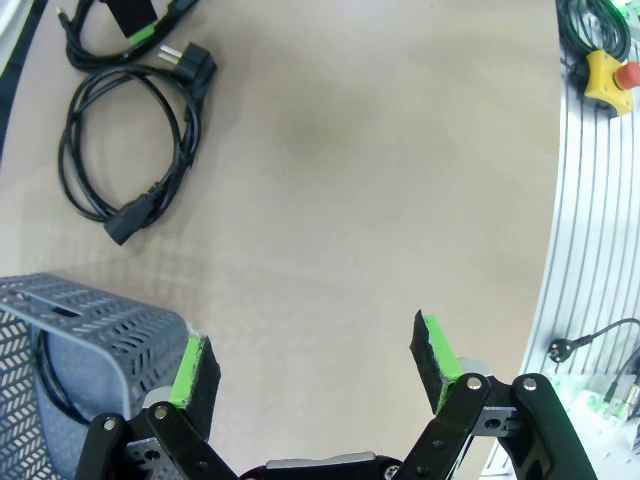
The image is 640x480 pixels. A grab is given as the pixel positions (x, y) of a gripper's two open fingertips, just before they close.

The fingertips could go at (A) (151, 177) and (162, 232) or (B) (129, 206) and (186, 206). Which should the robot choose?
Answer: A

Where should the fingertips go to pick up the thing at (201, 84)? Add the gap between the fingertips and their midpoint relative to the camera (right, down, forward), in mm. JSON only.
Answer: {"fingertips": [[159, 135], [220, 126]], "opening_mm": 57, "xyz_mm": [-114, -98, 285]}

